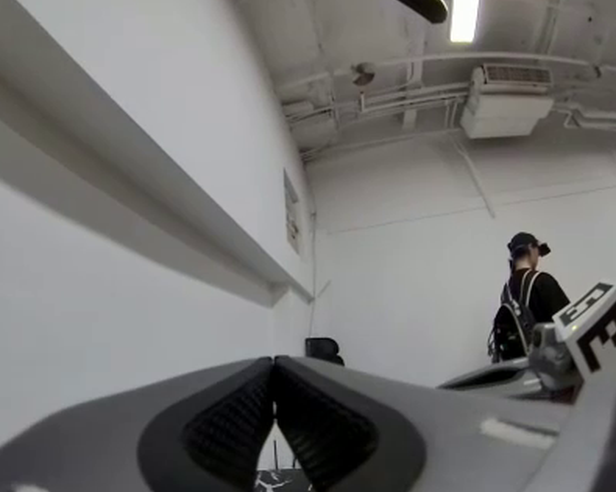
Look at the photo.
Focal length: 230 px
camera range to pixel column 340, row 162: 248.3 centimetres.
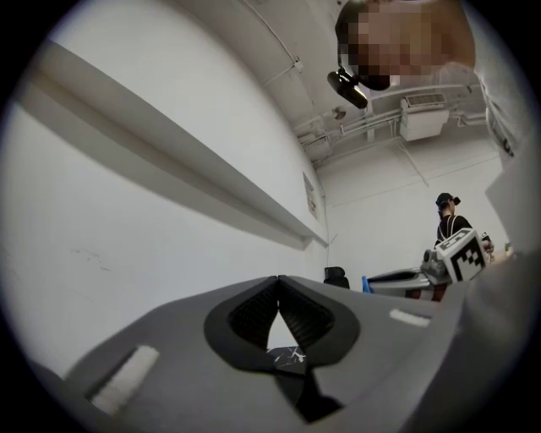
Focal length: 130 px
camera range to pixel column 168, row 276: 32.0 centimetres.
